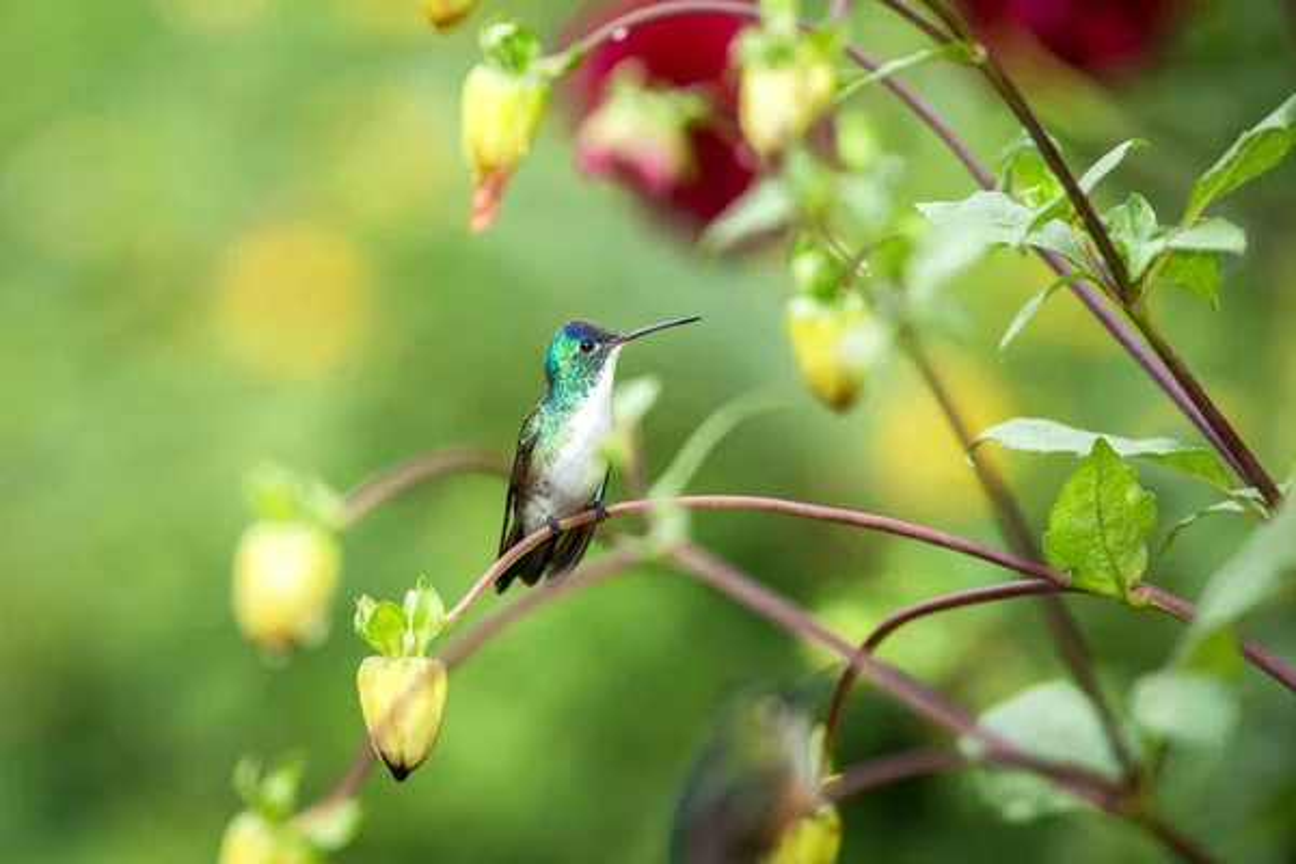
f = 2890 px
What's the distance to the thin branch near x=888, y=675 from the camera position? A rough figure will do.
It's roughly 88 centimetres from the lens.
What's the distance to the perched hummingbird near x=564, y=450 from the camera position? A rough figure will do.
It's roughly 86 centimetres from the lens.
What's the distance to the green leaf near x=1085, y=441 from the camera position? A rough figure will do.
It's roughly 73 centimetres from the lens.
What's the distance to the plant twig near x=1027, y=549 from the camera position? A rough figure will do.
It's roughly 86 centimetres from the lens.
What's the distance to the surface at x=703, y=63 from the camera position? A rough figure will do.
It's roughly 112 centimetres from the lens.
What's the distance to the surface at x=1275, y=63 from the camera position? A rough figure will do.
It's roughly 114 centimetres from the lens.
How far back from the lens is the surface at x=510, y=98? A rough figure will do.
Close to 80 centimetres.
distance from camera to the surface at x=579, y=392? A rough figure will do.
87 centimetres.
